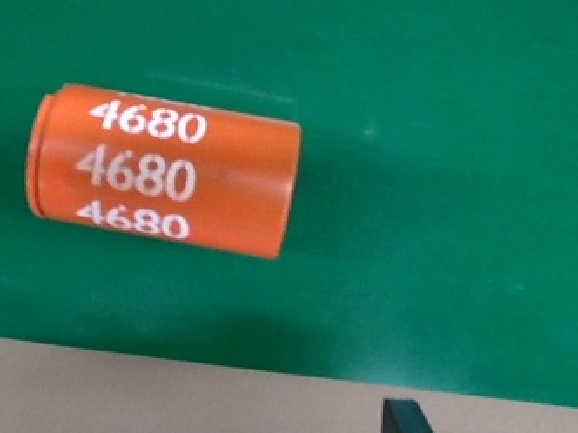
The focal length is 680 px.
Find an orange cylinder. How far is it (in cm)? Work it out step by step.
Pixel: (166, 169)
Endpoints: (30, 146), (291, 192)
Size in the image = √((291 - 30)² + (192 - 146)²) = 265 px
Real size ≈ 7.5 cm
Depth = focal length × real size / size in the image = 680 × 7.5 / 265 = 19.2 cm
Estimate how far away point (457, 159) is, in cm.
23.2
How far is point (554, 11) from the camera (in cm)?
22.1
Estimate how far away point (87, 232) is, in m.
0.244
